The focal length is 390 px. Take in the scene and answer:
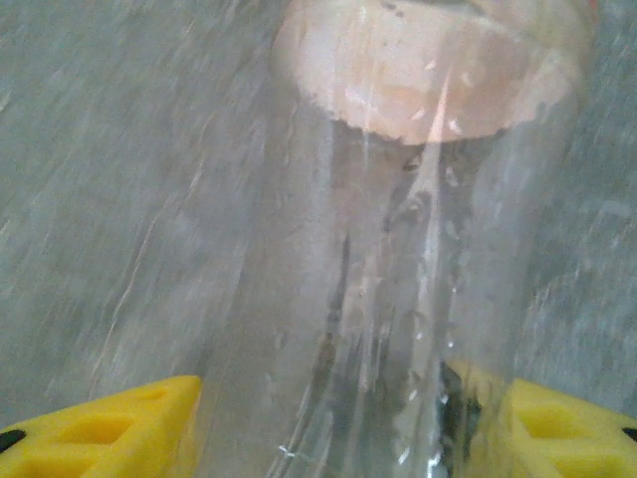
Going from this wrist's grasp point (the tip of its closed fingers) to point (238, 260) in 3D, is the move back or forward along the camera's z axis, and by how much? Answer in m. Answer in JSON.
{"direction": "forward", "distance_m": 0.026}

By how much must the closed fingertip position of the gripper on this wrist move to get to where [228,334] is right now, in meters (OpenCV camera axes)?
(-0.027, -0.006, 0.024)

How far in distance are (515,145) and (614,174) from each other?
0.033 meters

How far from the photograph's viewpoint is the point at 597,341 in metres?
0.118

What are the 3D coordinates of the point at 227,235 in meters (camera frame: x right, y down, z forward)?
(-0.027, -0.001, 0.120)

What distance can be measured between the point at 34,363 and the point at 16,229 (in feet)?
0.136

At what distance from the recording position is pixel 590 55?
127 millimetres

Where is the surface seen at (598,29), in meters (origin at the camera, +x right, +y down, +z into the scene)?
(0.094, -0.069, 0.128)

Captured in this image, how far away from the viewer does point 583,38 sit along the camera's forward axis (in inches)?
4.99

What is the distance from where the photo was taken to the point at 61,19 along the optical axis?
12.7cm

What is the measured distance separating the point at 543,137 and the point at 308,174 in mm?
76

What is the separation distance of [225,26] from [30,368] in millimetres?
123

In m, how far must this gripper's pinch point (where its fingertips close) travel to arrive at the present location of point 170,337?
0.051

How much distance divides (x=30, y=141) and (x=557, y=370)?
0.585ft

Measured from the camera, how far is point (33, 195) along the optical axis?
0.121 m

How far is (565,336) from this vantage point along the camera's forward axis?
0.118 m

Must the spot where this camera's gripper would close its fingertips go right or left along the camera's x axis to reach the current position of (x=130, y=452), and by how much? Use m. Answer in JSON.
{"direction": "left", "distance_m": 0.030}

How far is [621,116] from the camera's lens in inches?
4.91

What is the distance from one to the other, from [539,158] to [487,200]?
0.072 ft

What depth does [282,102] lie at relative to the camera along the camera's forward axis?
12.5cm

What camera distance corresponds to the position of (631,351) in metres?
0.117

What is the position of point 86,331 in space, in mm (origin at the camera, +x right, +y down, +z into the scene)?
(-69, 28, 117)
